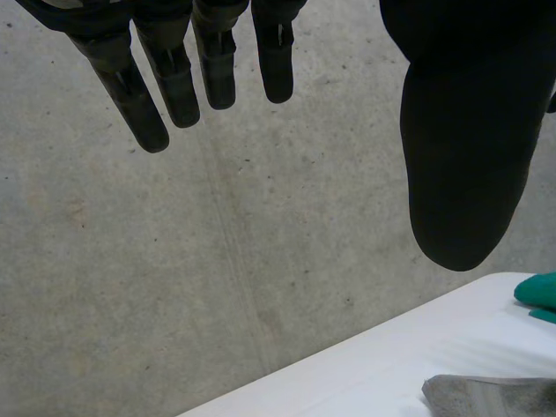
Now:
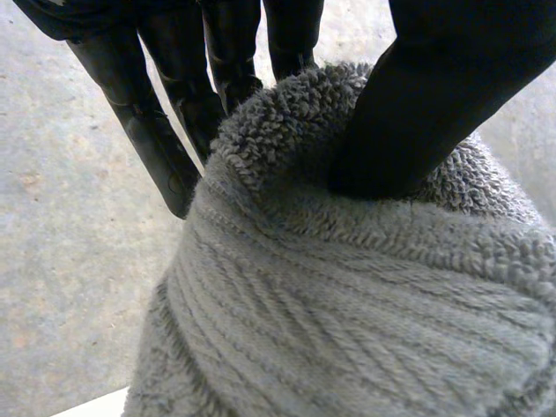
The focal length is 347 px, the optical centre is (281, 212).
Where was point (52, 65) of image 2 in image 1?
[90, 97]
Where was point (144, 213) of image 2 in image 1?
[186, 231]
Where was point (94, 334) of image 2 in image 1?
[146, 358]
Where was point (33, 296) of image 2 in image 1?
[85, 322]
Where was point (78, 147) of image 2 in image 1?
[119, 171]
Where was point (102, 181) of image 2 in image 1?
[143, 202]
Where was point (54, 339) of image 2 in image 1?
[108, 365]
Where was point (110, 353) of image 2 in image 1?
[163, 378]
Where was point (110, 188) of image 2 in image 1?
[151, 208]
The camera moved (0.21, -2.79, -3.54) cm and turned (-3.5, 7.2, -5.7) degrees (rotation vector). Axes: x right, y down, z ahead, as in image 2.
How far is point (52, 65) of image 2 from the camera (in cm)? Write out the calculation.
Match in image 1: (90, 97)
Lens distortion: small
Corrected for the turn = (90, 97) rotated by (3.5, -7.2, 5.7) degrees = (38, 39)
Disparity in y = 39 - 65 = -26 px
Pixels from centre = 39 - 212 = -173 px
Depth = (focal length * move down - pixels from centre * move ahead) / disparity = (347 * (-2.79) - (-173) * (-3.54)) / (-26) = (-968.13 - 612.42) / (-26) = -1580.55 / (-26) = 60.8 cm
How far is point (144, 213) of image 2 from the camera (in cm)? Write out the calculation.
Match in image 1: (186, 231)
Lens distortion: small
Corrected for the turn = (186, 231) rotated by (3.5, -7.2, 5.7) degrees = (137, 198)
Disparity in y = 198 - 213 = -15 px
Pixels from centre = 198 - 212 = -14 px
Depth = (focal length * move down - pixels from centre * move ahead) / disparity = (347 * (-2.79) - (-14) * (-3.54)) / (-15) = (-968.13 - 49.56) / (-15) = -1017.69 / (-15) = 67.8 cm
